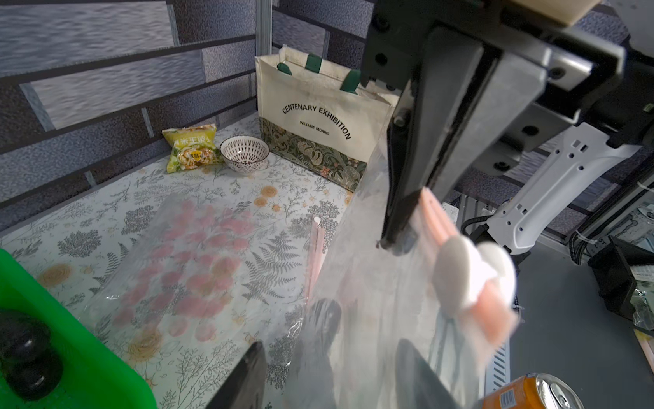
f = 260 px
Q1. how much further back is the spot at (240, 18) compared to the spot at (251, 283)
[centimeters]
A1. 27.1 cm.

